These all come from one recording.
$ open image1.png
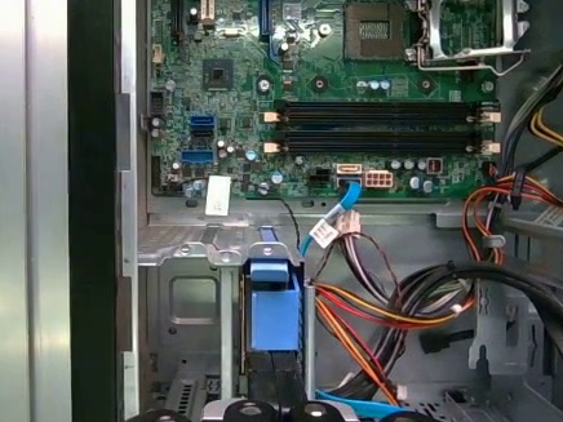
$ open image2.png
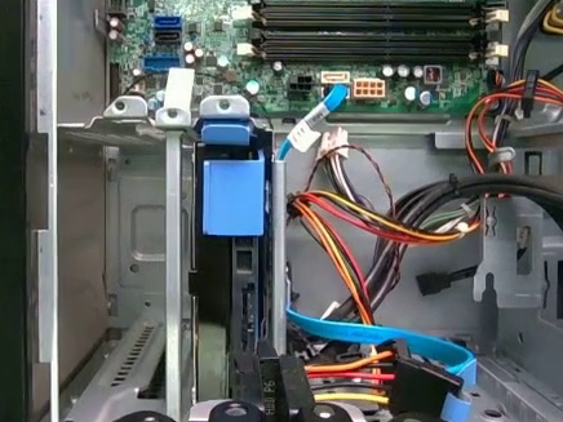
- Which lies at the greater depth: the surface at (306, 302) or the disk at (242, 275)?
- The surface at (306, 302).
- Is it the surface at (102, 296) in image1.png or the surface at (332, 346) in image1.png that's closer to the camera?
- The surface at (102, 296) in image1.png.
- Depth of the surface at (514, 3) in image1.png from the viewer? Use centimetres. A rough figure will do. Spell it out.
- Thirty-four centimetres.
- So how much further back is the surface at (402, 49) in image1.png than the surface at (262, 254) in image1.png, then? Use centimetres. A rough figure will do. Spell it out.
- Thirteen centimetres.
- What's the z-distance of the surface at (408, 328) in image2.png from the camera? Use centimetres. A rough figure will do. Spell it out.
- Thirty-five centimetres.
